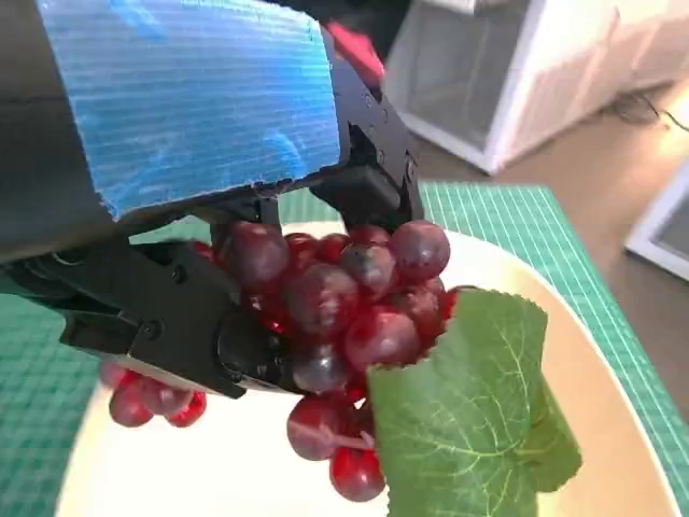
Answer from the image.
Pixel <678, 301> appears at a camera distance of 51 inches.
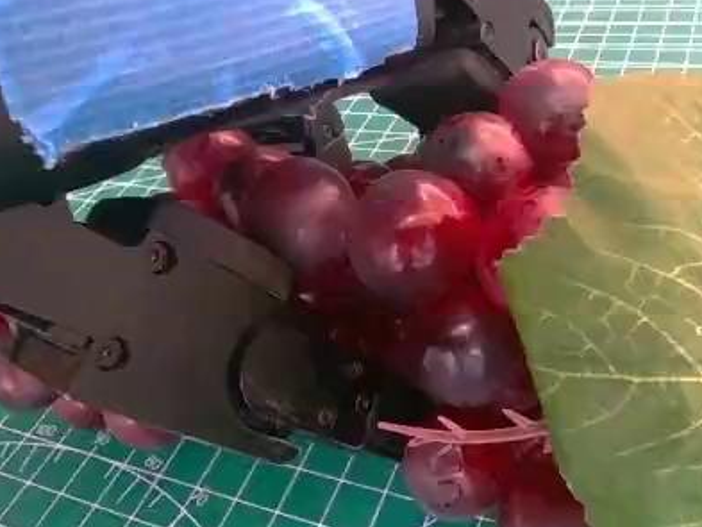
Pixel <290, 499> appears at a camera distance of 5 inches.
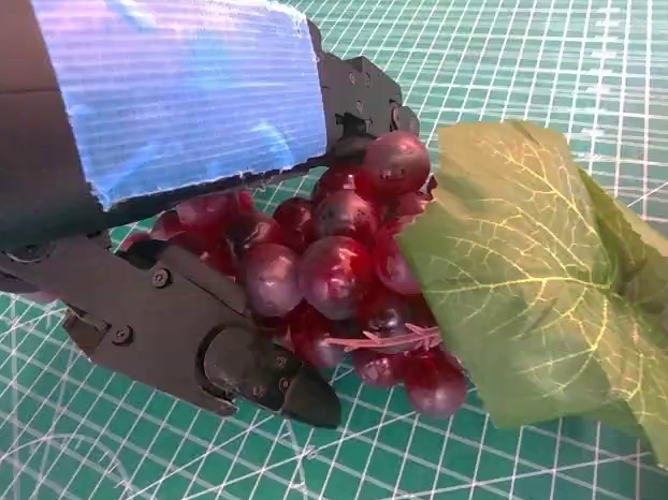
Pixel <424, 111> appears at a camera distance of 8 inches.
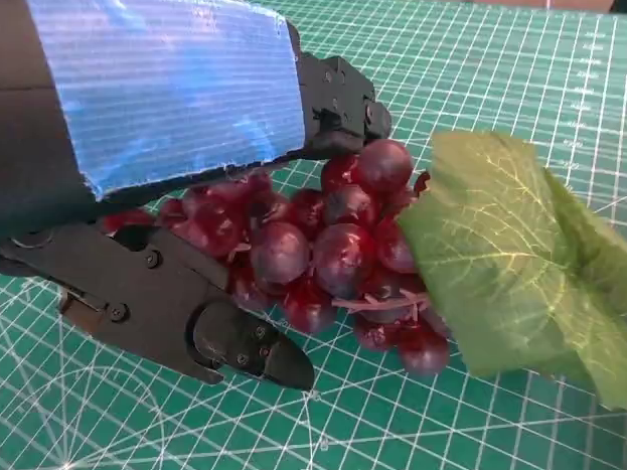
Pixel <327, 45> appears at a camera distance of 11 inches.
